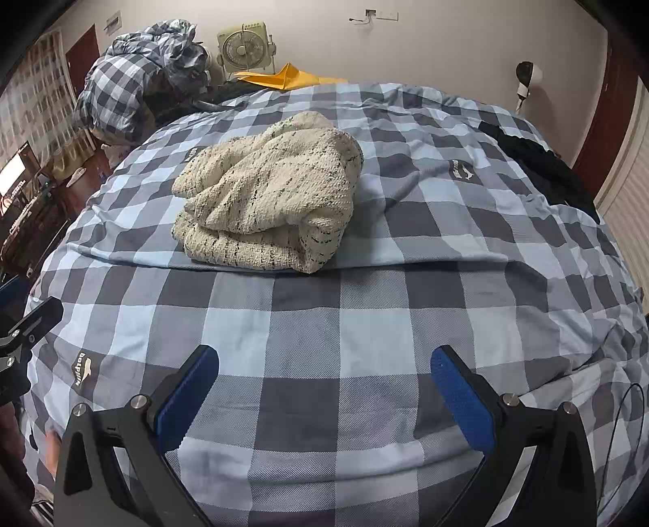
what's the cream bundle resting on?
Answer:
It's on top of the checkered cover on the bed.
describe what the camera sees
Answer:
Two black gripper arms with blue pads reach over a bed with a grey, black and white checkered cover, with a bunched cream knit cloth on it and a fan near the back wall.
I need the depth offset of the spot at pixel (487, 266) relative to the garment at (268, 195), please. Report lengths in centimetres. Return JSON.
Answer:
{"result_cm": 5.1}
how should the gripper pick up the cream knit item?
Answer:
Pinch a raised fold gently and lift slowly so the loose knit doesn't snag.
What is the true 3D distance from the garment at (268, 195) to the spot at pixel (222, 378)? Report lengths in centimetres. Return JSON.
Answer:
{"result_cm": 19.0}
